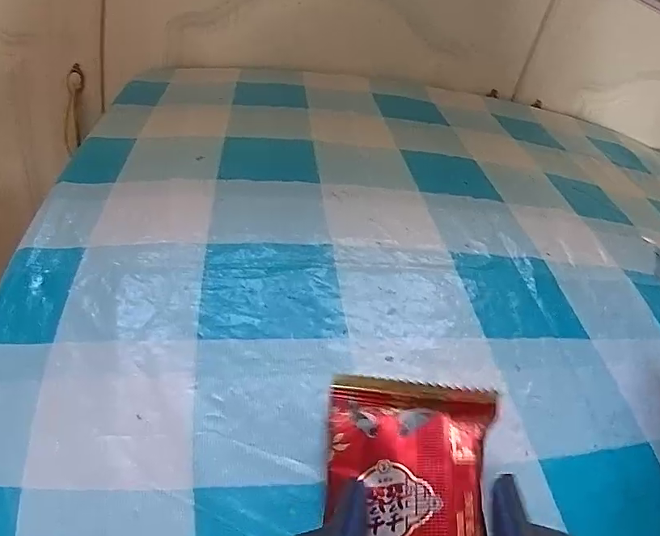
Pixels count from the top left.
> Depth of the blue checked tablecloth at 275,292 from the viewer?
about 19.7 centimeters
> depth from camera for the point at 601,259
about 26.2 centimeters
> Quick sanity check: the red snack packet at 416,510 more than 20 centimeters out from the camera?
no
> From this vantage point, how far off is the point at 153,25?
about 39.4 centimeters
> how far between the red snack packet at 416,510 and the point at 203,522
about 5.9 centimeters
> What's the camera's distance to the point at 121,305?
about 18.3 centimeters
> Tell me how far into the scene the point at 203,522 sits, measured from the camera.
about 12.1 centimeters
> Could you figure out which of the point at 658,340 and the point at 110,301 is farther away?
the point at 658,340
